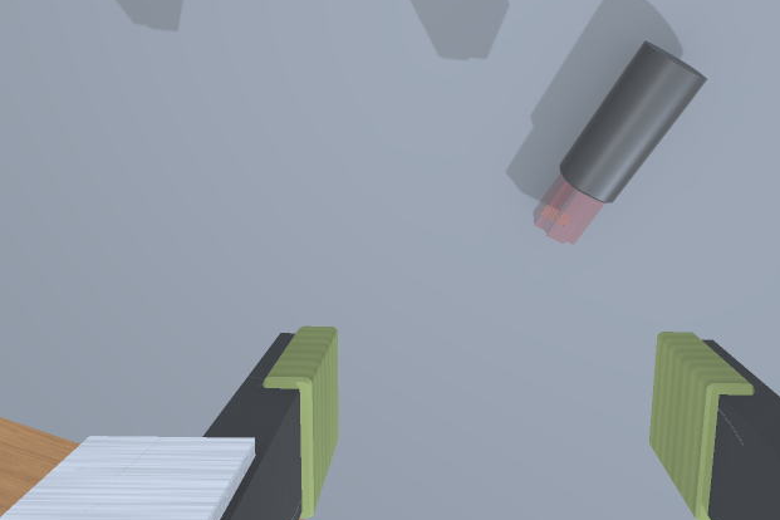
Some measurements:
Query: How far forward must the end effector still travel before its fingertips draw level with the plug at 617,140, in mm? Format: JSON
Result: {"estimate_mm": 29}
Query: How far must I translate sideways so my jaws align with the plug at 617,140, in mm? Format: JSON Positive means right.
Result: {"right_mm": 29}
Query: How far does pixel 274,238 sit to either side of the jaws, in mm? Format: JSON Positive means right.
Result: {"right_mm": -58}
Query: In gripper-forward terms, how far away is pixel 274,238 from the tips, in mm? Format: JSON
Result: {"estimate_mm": 62}
